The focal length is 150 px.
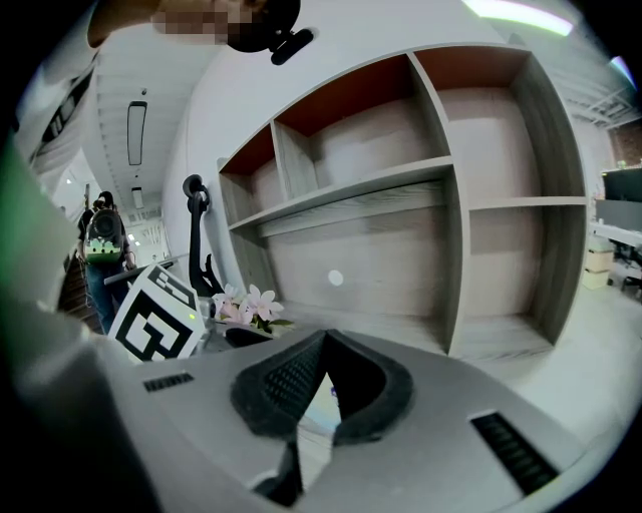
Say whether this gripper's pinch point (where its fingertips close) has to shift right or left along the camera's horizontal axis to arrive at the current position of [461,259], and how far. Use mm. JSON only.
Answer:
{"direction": "right", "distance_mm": 206}

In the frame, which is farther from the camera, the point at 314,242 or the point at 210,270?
the point at 210,270

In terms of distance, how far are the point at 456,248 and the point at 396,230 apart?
5.61 inches

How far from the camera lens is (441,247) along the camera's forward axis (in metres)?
0.28

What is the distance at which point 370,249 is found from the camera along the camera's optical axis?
14.62 inches

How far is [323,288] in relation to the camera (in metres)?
0.48

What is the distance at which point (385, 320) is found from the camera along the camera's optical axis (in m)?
0.37

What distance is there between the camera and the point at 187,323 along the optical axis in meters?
0.08

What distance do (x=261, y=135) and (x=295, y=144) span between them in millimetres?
94

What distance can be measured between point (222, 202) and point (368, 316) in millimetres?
601

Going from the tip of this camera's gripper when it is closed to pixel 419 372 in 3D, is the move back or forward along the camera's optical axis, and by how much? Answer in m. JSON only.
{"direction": "back", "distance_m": 0.057}

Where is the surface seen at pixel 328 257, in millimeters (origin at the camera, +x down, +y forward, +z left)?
(4, 442, -15)

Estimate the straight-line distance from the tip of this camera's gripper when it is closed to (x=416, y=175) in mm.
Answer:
262

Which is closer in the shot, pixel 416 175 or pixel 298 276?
pixel 416 175

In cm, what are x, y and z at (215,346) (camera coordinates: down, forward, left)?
(8.7, 11.5, 10.4)

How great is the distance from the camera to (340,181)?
364 millimetres

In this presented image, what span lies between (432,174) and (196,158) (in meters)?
1.46

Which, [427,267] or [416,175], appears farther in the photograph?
[427,267]

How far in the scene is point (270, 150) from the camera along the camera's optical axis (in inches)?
15.71

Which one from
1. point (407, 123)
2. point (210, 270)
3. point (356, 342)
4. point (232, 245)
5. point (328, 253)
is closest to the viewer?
point (356, 342)

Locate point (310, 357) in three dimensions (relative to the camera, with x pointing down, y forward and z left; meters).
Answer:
(0.061, 0.081, 0.008)

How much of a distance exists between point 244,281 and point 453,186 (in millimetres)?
630

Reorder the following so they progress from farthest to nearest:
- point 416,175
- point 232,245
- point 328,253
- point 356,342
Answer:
1. point 232,245
2. point 328,253
3. point 416,175
4. point 356,342

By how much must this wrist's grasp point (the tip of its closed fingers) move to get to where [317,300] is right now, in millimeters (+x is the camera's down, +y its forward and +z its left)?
(101, 406, 13)

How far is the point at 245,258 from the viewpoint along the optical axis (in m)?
0.53

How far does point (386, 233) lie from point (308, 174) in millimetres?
247

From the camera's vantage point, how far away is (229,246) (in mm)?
762
